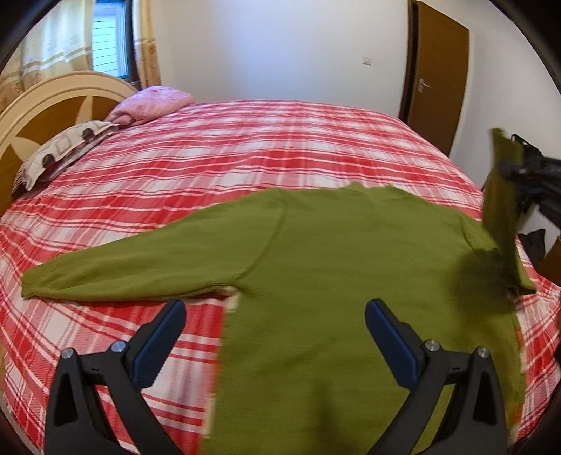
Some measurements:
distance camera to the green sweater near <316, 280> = 21.9 centimetres
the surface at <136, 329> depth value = 17.2 centimetres
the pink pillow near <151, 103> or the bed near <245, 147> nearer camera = the bed
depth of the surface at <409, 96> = 158.3 centimetres
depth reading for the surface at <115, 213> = 32.1 centimetres
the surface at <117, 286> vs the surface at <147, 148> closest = the surface at <117, 286>
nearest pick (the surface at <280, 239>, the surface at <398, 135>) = the surface at <280, 239>
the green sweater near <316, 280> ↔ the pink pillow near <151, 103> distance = 136.3 centimetres
